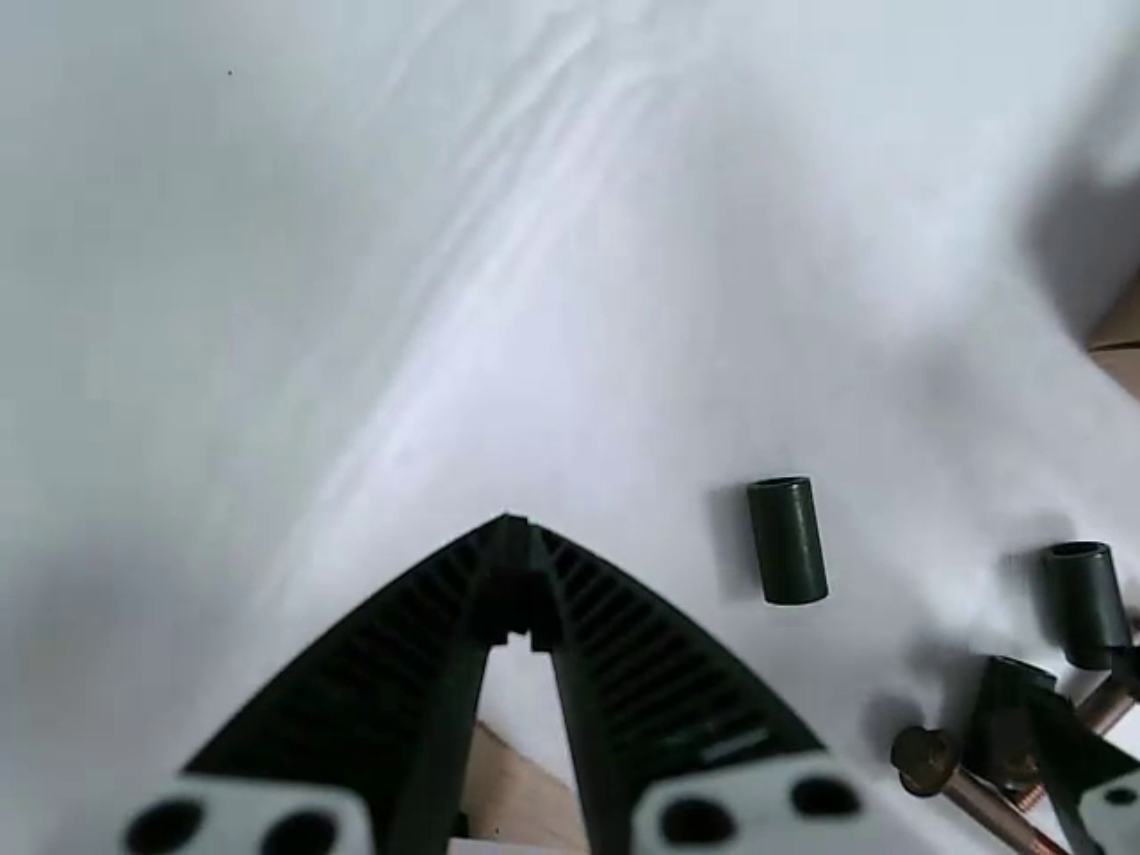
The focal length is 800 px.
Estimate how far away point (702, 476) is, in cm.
23.7
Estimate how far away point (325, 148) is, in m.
0.23
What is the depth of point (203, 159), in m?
0.23
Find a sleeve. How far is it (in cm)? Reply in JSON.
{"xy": [784, 540], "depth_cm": 22.2}
